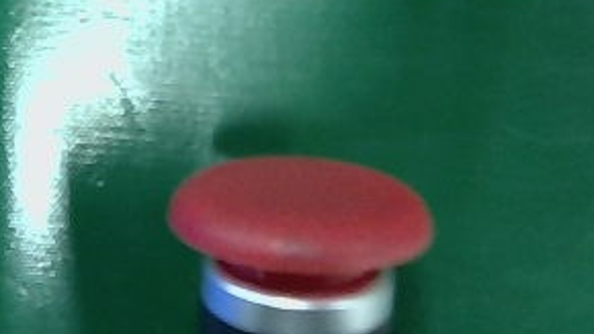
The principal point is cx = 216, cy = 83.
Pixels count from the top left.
Q1. Output the position of the red button relative to the camera: x, y, z in cm, axes x right, y down, z forward.
A1. [1.0, 2.0, 13.9]

